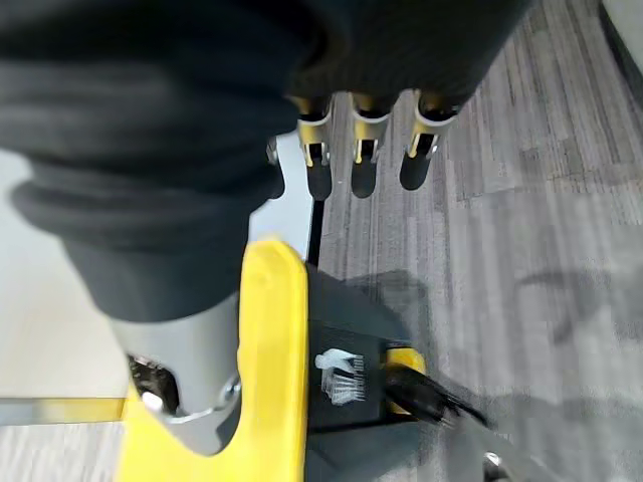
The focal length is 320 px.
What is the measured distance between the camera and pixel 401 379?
20.61 inches

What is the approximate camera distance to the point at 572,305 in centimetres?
53.2

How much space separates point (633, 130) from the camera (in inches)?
21.85

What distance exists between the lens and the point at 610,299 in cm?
50.5

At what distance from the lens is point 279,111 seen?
5.9cm

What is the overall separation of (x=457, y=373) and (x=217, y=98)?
675 millimetres

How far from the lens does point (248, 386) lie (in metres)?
0.359

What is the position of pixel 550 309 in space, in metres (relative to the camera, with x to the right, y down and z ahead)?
(0.426, 0.097, 0.548)

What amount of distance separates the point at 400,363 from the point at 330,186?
473 mm

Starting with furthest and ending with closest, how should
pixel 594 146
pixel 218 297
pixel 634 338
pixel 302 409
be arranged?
pixel 594 146
pixel 634 338
pixel 302 409
pixel 218 297

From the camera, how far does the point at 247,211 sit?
6.1cm

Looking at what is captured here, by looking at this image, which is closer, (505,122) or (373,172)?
(373,172)

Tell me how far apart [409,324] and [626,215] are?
41.8 centimetres

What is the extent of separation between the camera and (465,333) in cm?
61.2

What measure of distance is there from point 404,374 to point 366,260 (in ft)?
1.082

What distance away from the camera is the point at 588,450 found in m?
0.461

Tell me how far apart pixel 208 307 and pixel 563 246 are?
0.703 m

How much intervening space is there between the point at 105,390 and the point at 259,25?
1.787ft

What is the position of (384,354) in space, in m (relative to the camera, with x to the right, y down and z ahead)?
(0.132, 0.170, 0.529)

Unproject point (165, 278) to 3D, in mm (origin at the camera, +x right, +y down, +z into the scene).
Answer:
(-21, 4, 47)

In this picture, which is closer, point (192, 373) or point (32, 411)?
point (192, 373)

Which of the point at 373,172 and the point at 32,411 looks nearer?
the point at 373,172

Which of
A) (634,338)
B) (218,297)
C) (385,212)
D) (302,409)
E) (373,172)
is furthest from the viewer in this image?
(385,212)
